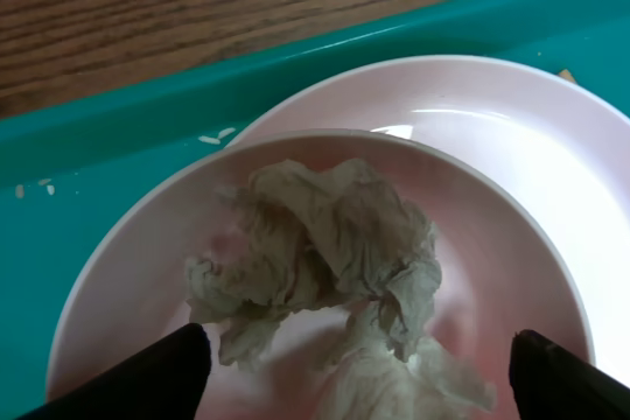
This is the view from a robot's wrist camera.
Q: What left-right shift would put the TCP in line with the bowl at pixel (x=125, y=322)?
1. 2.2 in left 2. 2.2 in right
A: 1.
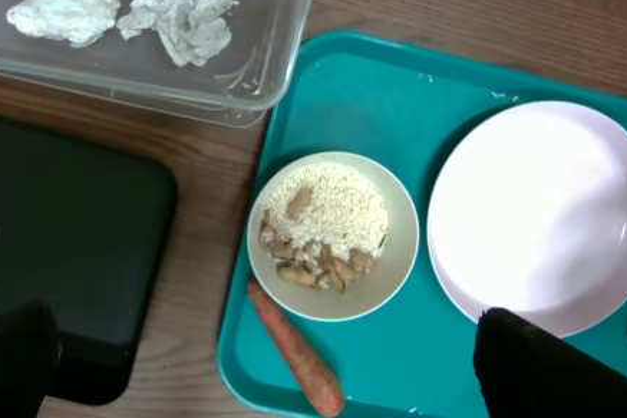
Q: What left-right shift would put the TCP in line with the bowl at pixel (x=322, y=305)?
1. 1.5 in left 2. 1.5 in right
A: 2.
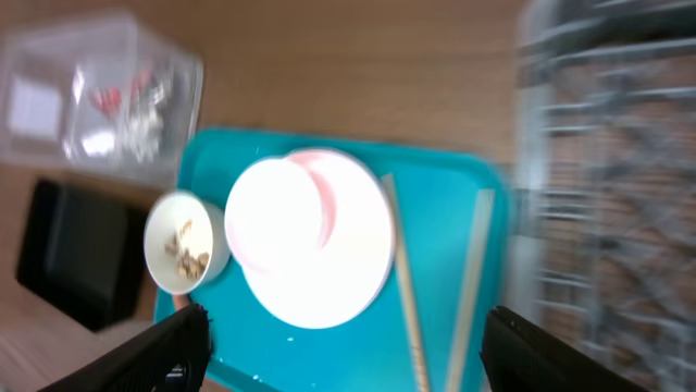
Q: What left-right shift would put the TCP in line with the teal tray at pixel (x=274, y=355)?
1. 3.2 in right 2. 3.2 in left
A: 2.
